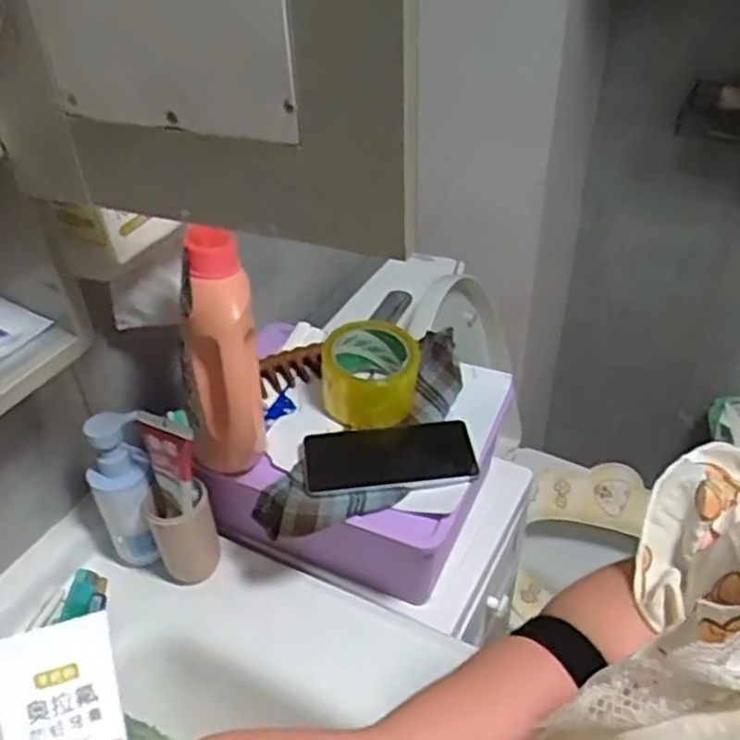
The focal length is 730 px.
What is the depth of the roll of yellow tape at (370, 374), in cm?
75.6
